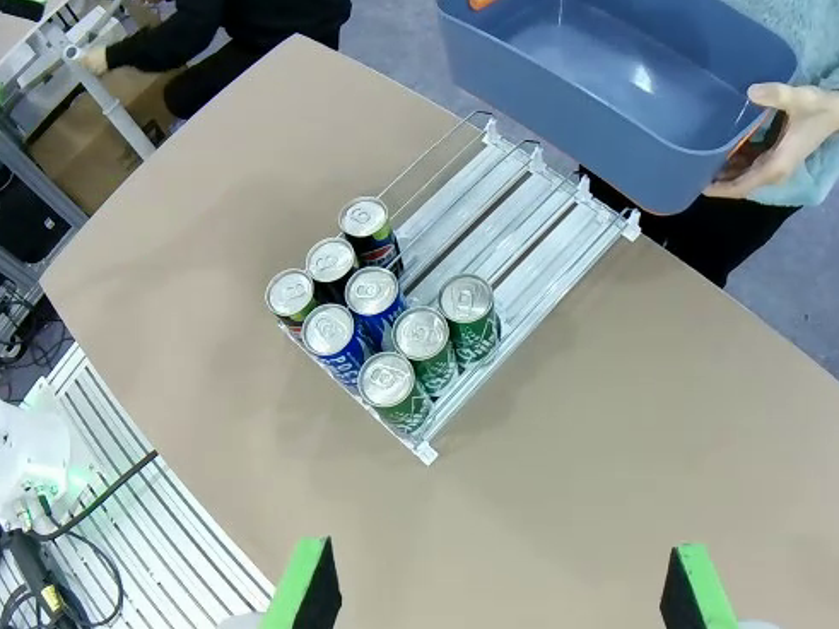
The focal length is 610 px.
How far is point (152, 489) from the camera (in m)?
0.805
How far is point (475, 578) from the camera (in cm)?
61.8
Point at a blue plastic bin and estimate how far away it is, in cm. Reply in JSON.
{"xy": [604, 53], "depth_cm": 54.3}
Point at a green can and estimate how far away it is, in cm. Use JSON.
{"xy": [392, 390], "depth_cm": 53.6}
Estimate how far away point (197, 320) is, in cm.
73.4
